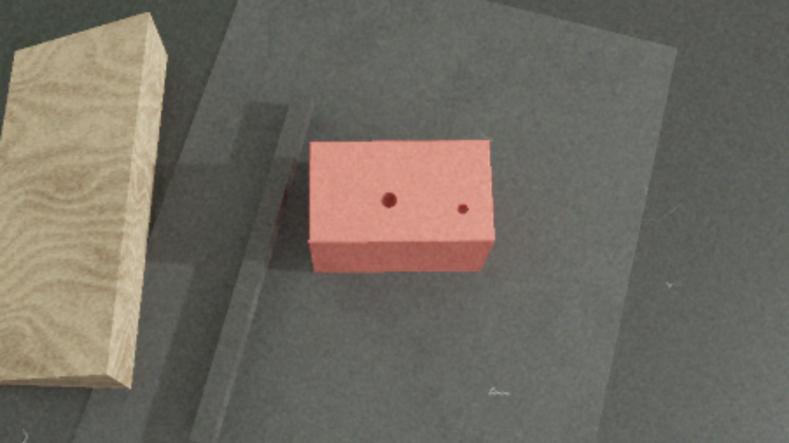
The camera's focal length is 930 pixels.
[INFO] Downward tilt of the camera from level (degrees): 71
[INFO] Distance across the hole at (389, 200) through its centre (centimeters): 0.7
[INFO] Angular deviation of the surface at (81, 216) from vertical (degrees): 62
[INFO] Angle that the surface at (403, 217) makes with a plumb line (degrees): 90
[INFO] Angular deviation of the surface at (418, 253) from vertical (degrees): 0
